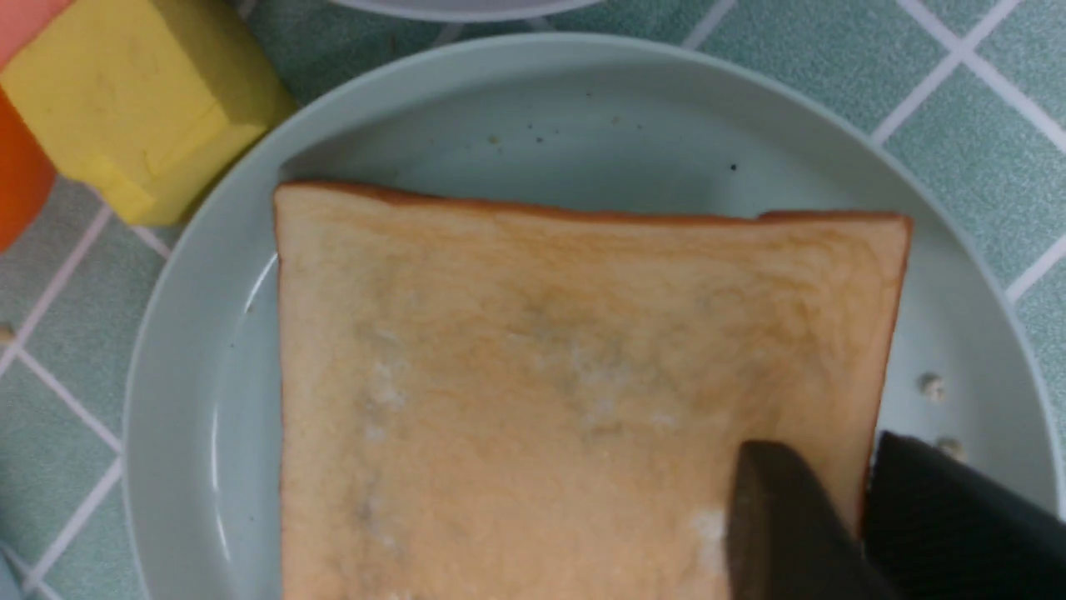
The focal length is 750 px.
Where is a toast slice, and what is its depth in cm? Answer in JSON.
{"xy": [541, 375], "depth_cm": 11.9}
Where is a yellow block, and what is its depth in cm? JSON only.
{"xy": [142, 108], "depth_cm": 13.5}
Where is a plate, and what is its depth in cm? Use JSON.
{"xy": [184, 350], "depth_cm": 16.9}
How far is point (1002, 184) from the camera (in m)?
0.145
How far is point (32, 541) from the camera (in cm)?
19.2
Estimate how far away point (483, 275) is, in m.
0.119
